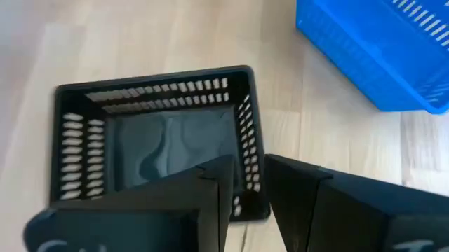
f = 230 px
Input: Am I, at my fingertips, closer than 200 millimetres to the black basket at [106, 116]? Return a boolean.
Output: true
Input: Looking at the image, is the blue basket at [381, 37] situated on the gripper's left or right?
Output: I'm going with right.
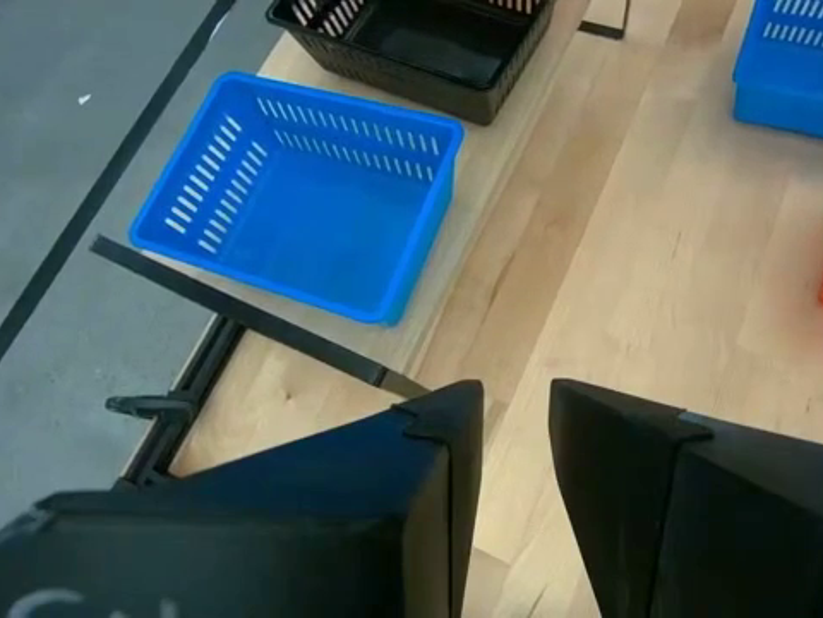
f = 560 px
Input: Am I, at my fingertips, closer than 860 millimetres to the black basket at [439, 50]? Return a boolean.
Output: true
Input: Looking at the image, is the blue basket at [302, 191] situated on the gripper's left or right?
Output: I'm going with left.
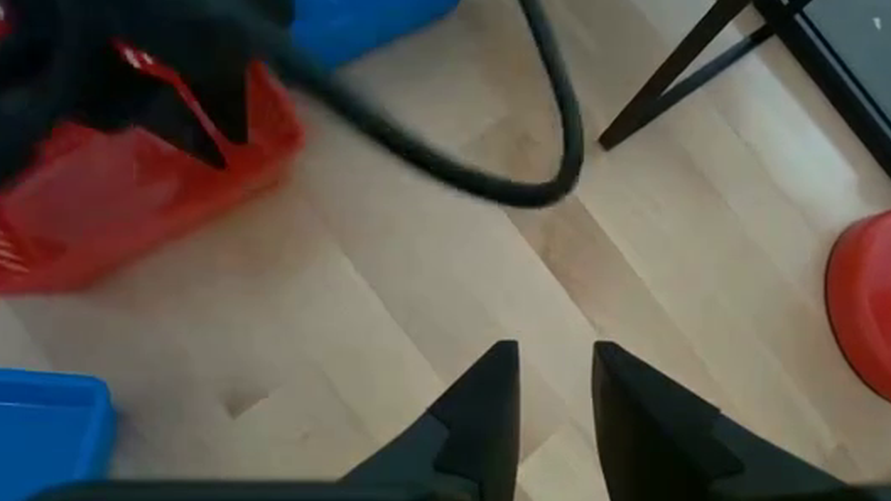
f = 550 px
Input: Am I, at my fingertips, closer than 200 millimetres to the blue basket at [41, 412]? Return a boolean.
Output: false
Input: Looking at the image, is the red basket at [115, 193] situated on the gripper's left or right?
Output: I'm going with left.
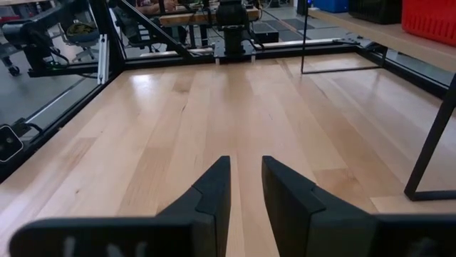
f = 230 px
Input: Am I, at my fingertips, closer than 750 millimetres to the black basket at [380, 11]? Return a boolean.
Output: true
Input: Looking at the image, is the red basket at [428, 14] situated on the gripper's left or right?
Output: I'm going with right.
